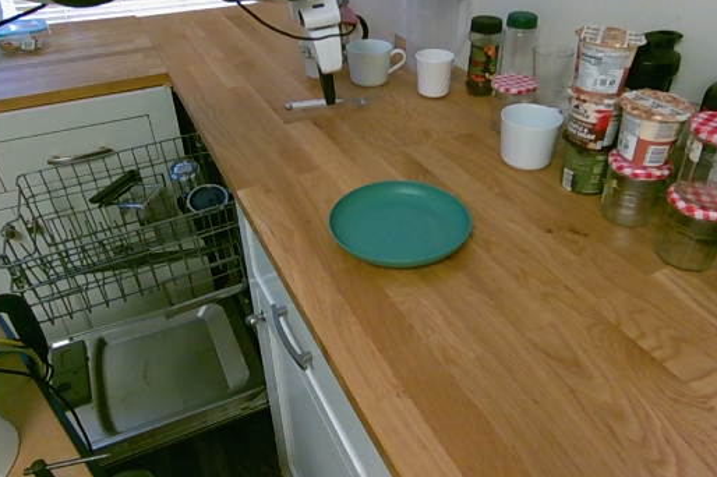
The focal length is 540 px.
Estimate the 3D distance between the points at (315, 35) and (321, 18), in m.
0.029
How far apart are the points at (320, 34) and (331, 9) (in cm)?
4.8
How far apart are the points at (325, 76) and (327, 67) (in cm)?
9.4
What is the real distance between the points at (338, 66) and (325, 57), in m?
0.027
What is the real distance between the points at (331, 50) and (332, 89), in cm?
13.7
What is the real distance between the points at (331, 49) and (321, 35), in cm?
2.8
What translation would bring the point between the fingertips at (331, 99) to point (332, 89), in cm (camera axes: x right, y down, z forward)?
0.5, -1.4, -2.7
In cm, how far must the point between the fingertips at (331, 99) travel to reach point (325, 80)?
5.5
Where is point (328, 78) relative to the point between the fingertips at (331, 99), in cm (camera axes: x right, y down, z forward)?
-0.1, -3.2, -4.7
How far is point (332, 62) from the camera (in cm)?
93.8
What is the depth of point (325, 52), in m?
0.927
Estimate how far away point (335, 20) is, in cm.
91.4
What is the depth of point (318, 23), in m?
0.907
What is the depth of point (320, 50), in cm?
92.4
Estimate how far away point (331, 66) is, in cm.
94.1
